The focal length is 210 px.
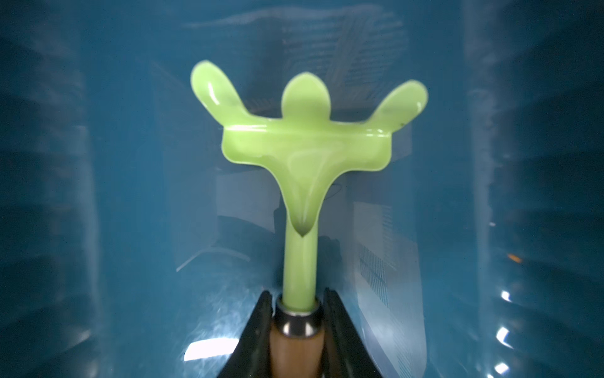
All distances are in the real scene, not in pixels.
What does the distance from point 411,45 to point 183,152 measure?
109mm

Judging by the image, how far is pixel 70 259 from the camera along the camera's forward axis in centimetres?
8.7

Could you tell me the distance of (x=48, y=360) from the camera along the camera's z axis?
8.3 cm

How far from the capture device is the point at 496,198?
9.6 centimetres

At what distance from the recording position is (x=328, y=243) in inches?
4.08

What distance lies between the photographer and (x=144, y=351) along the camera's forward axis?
0.098 meters

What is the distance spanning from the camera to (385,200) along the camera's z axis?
0.101 meters

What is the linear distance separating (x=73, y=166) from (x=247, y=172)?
0.230ft

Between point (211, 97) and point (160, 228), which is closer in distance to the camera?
point (211, 97)

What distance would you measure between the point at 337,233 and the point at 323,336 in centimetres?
4.3

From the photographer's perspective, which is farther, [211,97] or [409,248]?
[409,248]

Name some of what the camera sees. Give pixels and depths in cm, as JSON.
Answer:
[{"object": "hand rake", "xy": [304, 140], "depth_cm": 8.0}]

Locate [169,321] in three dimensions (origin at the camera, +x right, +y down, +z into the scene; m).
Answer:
(-0.060, 0.058, 0.099)

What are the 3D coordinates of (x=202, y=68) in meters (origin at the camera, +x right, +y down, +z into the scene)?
(-0.032, -0.037, 0.071)

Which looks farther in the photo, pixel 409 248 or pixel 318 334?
pixel 409 248

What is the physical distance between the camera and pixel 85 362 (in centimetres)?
9.1

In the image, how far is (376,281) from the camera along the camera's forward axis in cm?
10.5

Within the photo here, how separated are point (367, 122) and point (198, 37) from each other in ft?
0.254
